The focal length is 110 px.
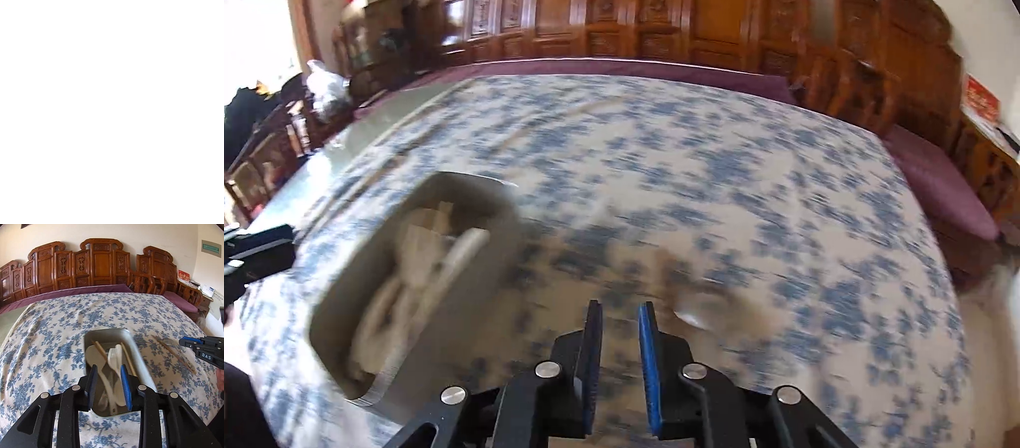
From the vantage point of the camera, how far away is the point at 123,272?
116.3 centimetres

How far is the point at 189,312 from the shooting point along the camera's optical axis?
0.95 metres

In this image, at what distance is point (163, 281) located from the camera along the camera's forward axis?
0.77m

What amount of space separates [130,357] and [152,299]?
20.30 inches

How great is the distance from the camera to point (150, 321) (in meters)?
0.43

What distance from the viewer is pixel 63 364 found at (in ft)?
0.83

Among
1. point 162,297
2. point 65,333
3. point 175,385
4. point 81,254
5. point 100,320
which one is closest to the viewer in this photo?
point 175,385

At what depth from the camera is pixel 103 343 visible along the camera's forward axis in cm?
30.7

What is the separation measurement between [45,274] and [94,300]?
101.3cm

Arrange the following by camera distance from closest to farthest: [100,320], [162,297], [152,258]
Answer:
[100,320], [162,297], [152,258]

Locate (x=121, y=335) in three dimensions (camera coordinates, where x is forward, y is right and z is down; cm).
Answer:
(30.0, 2.8, -0.2)

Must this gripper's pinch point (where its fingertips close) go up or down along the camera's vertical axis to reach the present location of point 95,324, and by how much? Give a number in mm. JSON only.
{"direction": "up", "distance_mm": 84}

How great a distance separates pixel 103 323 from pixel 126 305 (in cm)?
19.9

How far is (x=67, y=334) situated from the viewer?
340 mm

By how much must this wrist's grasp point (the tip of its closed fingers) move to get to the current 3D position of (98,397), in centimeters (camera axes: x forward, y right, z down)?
(6.9, -2.4, 9.0)

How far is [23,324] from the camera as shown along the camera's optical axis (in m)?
0.37

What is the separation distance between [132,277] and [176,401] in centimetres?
130.9

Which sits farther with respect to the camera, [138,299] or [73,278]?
[73,278]

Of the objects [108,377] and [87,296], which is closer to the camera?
[108,377]

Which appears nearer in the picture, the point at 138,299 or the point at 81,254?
the point at 138,299

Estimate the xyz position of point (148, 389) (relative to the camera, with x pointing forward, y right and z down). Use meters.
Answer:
(0.074, 0.030, 0.042)

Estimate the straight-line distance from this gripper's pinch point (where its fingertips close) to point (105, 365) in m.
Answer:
0.13

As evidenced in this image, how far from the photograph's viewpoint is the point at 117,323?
40.2 cm

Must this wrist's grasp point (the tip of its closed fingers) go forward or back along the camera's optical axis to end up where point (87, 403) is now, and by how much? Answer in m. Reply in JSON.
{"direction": "back", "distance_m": 0.065}

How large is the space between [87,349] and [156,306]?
48.4 cm

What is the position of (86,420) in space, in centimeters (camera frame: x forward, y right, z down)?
(15.7, -5.0, 16.7)

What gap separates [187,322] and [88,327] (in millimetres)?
512
